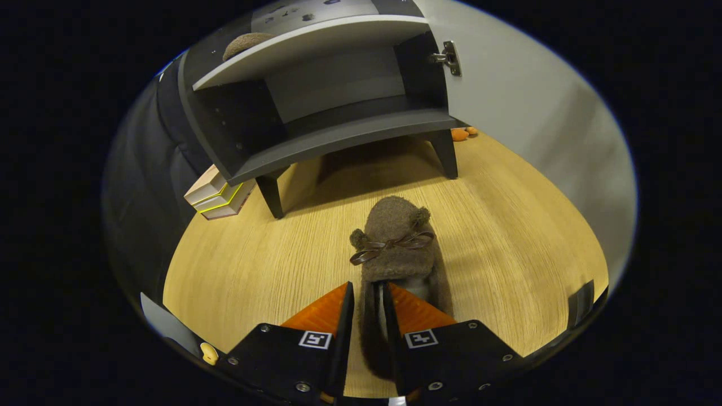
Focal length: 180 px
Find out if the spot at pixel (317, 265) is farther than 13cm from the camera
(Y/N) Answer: Y
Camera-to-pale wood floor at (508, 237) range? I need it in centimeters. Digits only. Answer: 16
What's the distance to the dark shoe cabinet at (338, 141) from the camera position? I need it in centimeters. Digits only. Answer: 19
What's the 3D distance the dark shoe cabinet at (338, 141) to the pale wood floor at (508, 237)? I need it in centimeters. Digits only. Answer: 23
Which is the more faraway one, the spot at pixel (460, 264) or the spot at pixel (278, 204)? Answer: spot at pixel (278, 204)
